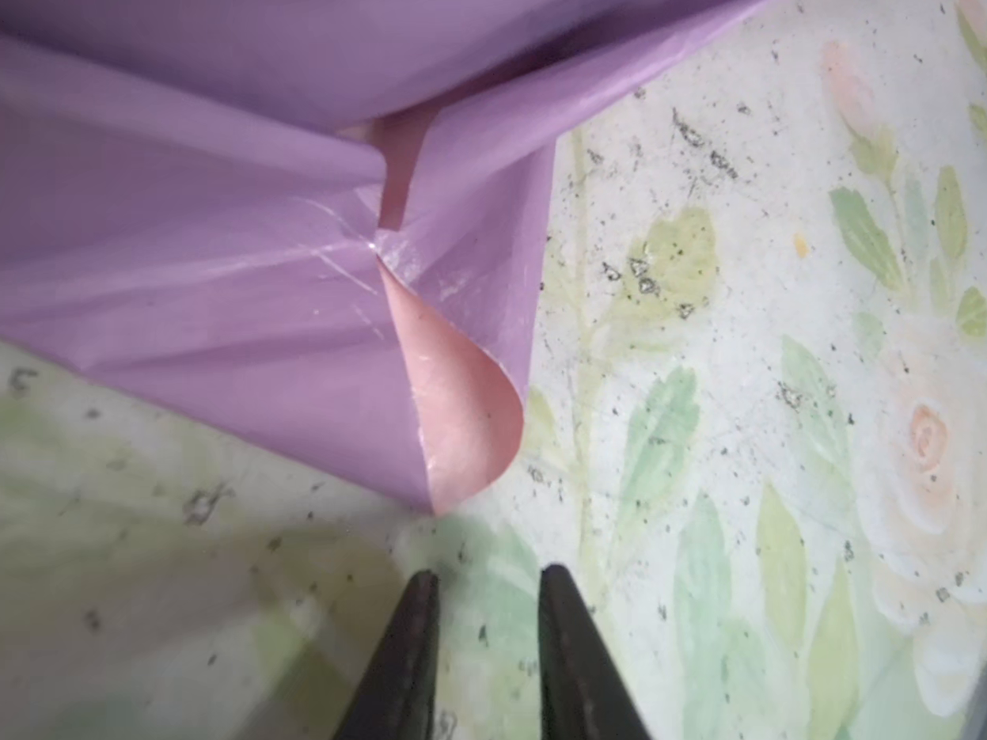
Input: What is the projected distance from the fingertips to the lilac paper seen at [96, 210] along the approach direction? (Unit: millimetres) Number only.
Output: 20
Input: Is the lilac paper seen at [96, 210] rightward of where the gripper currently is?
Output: No.
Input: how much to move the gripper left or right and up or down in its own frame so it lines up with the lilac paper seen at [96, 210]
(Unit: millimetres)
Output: 61 to the left and 61 up
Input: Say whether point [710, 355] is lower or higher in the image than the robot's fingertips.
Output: Higher.
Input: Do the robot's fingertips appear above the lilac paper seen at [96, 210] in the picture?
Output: No.
